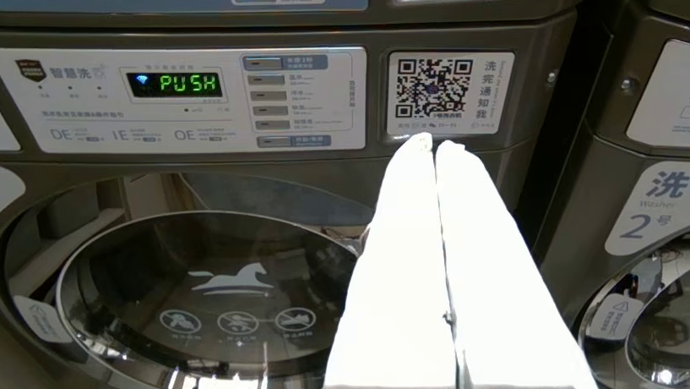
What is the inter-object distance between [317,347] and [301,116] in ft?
1.370

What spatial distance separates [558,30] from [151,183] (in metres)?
0.382

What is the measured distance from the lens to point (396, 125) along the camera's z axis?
48.4cm

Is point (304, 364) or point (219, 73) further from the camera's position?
point (304, 364)

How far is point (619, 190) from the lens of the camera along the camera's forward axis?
541 millimetres

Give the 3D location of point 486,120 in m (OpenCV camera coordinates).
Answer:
(0.125, -0.065, 0.483)

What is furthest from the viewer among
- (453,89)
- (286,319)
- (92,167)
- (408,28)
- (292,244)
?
(286,319)

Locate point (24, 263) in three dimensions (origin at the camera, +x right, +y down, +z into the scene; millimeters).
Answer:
(-366, 79, 661)

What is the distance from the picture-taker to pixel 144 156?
49.5 centimetres

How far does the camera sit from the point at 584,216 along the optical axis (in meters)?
0.586

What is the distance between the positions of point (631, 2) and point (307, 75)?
26.8cm

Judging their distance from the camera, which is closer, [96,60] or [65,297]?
[96,60]

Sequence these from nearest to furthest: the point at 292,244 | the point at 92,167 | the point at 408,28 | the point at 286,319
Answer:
the point at 408,28 < the point at 92,167 < the point at 292,244 < the point at 286,319

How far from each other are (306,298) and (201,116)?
322 millimetres

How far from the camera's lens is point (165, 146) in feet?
1.590

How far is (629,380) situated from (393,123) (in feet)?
2.052

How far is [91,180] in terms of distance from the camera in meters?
0.523

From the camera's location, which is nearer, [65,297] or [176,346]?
[65,297]

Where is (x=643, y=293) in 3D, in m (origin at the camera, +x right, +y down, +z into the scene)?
(0.374, 0.123, 0.666)

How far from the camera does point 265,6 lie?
390 millimetres

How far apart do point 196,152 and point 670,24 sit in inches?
15.79

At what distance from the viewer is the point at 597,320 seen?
0.717 m

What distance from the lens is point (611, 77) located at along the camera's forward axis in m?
0.477
